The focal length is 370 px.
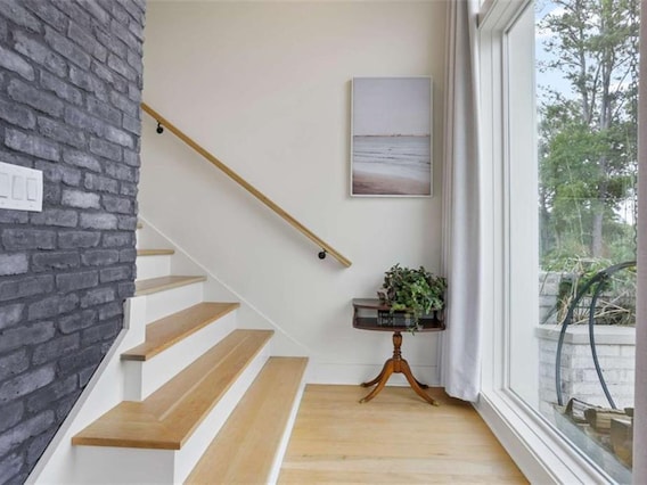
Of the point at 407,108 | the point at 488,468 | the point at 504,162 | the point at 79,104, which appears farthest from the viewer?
the point at 407,108

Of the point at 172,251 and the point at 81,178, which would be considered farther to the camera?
the point at 172,251

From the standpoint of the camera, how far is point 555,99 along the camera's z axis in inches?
63.6

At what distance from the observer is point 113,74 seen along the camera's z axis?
1494 millimetres

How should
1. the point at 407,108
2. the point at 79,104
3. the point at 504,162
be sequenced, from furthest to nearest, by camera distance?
the point at 407,108 → the point at 504,162 → the point at 79,104

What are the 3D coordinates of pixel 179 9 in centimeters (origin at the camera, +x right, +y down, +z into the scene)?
(-101, -165, 267)

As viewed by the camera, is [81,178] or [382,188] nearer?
[81,178]

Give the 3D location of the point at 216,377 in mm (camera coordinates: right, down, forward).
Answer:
(-485, 617, 1724)

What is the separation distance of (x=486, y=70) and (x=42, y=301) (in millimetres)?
2416

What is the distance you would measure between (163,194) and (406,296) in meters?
1.81

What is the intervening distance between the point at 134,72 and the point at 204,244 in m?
1.24

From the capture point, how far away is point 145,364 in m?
1.48

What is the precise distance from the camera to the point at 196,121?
2662mm

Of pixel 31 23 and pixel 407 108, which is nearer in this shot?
pixel 31 23

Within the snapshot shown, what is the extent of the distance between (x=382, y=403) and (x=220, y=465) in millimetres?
1103

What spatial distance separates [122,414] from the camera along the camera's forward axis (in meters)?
1.37

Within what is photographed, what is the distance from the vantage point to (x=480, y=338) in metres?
2.05

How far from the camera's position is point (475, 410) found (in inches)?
82.4

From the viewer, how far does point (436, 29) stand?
2.51 metres

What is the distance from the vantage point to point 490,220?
213 cm

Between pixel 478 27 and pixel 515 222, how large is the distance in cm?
117

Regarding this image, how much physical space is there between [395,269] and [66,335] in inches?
65.6

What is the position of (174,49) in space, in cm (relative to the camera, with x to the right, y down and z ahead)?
(-105, -137, 268)
